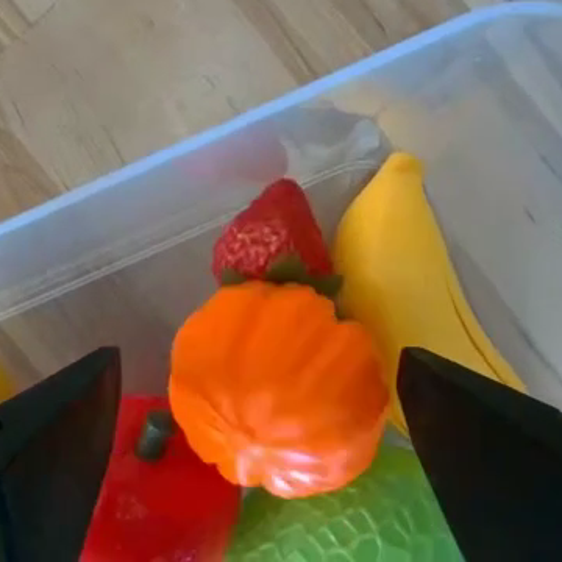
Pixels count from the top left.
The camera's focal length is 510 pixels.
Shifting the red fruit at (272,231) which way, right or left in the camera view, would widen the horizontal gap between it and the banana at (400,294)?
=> left
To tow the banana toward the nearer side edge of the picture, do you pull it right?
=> yes
